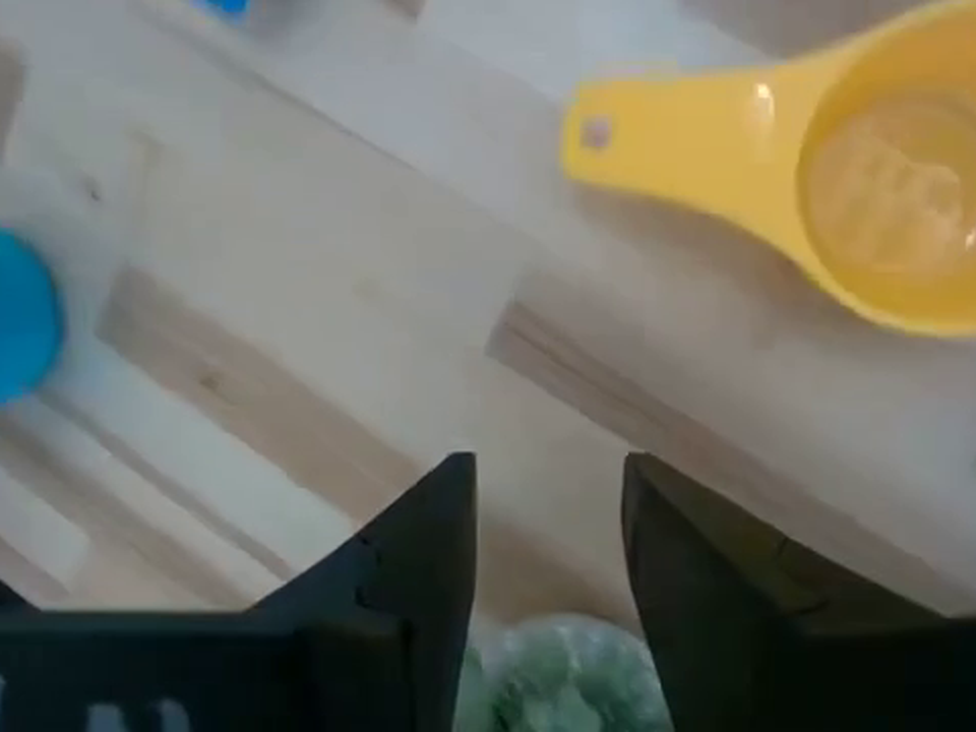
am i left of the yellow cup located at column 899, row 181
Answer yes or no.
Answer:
yes
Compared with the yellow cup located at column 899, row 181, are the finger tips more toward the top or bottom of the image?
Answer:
bottom
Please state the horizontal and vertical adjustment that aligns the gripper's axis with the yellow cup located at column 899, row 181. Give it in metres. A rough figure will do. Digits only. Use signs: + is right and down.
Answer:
[0.12, -0.04]
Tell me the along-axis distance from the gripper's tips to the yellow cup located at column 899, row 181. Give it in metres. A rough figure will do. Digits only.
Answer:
0.11
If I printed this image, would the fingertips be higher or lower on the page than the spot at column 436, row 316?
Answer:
lower
